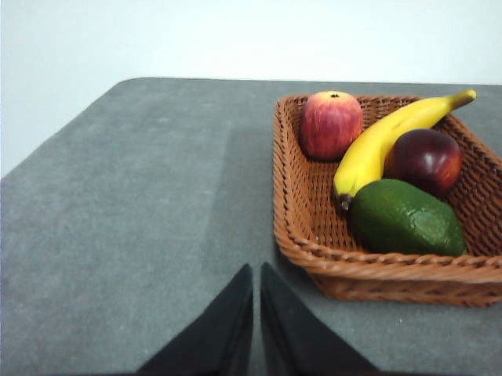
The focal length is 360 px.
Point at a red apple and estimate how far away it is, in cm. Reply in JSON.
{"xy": [329, 124], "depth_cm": 37.5}
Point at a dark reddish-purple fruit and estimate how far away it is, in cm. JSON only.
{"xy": [425, 160], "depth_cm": 31.4}
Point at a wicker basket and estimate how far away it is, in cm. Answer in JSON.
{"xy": [292, 220], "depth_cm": 23.6}
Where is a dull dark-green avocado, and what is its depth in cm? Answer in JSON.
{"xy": [405, 218], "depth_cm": 25.5}
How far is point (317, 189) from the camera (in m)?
0.370
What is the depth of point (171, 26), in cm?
65.4
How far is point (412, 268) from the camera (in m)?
0.206
